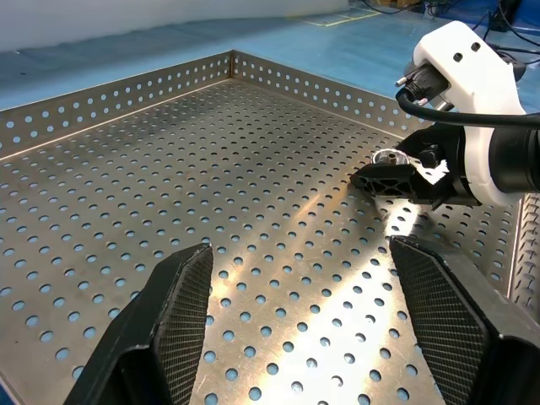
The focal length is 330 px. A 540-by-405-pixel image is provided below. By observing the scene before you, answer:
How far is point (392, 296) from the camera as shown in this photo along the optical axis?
219mm

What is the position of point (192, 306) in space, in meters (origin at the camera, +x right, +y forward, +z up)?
(-0.020, 0.084, -0.026)

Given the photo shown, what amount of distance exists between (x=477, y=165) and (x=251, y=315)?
0.17 meters

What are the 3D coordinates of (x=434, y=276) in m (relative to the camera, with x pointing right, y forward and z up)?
(0.039, 0.079, -0.017)

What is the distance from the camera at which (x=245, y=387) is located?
0.551 feet

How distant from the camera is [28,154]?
12.11 inches

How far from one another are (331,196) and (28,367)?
0.787 ft

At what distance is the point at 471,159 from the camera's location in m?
0.22

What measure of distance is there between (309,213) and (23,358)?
0.21 m

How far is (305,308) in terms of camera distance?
207 millimetres

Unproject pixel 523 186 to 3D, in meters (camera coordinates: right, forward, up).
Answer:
(0.157, 0.206, 0.011)

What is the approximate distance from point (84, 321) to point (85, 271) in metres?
0.04

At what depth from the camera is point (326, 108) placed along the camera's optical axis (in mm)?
439

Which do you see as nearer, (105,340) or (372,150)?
(105,340)

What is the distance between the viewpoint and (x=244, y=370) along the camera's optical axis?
0.571 feet

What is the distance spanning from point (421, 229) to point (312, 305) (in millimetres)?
125

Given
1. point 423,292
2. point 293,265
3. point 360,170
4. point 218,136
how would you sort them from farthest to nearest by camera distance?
point 218,136 > point 360,170 > point 293,265 > point 423,292

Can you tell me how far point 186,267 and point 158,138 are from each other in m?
0.29

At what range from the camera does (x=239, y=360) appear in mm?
177

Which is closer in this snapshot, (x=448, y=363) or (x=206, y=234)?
(x=448, y=363)

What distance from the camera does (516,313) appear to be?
6.3cm

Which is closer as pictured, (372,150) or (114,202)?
(114,202)

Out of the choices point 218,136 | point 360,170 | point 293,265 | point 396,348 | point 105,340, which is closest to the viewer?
point 105,340
